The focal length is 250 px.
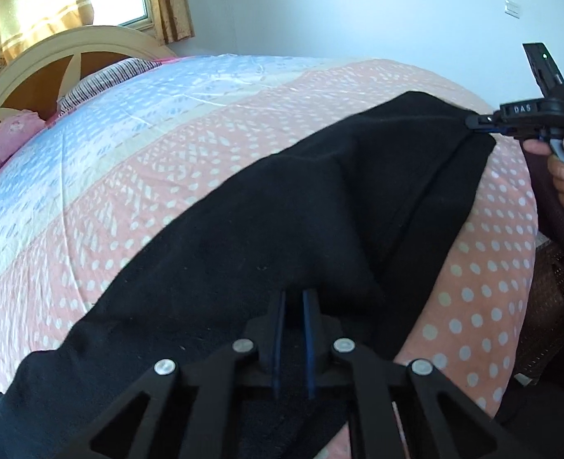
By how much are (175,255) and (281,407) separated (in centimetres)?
10.9

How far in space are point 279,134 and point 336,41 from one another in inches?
58.49

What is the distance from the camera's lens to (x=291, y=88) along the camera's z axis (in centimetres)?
40.4

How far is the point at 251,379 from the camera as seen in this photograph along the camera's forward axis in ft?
0.215

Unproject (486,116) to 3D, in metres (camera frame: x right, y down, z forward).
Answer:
(0.243, -0.138, 0.205)

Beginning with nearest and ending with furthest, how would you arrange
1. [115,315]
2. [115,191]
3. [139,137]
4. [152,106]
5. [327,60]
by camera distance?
[115,315]
[115,191]
[139,137]
[152,106]
[327,60]

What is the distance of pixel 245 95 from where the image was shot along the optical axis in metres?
0.408

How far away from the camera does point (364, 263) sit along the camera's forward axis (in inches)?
5.29

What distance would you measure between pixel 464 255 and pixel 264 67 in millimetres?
661

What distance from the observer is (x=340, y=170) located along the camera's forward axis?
6.61 inches

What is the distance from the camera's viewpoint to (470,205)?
17.0 centimetres

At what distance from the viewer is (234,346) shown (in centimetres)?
7.7

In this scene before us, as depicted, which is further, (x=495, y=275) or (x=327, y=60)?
(x=327, y=60)

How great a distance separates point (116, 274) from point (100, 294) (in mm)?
22

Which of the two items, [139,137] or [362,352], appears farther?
[139,137]

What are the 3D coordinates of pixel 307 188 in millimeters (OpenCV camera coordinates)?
(16, -27, 163)

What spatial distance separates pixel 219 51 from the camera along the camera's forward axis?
5.498ft

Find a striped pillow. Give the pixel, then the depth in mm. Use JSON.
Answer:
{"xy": [107, 79], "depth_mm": 936}

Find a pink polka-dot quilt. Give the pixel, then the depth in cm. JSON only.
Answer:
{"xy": [135, 166], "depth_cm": 27.6}
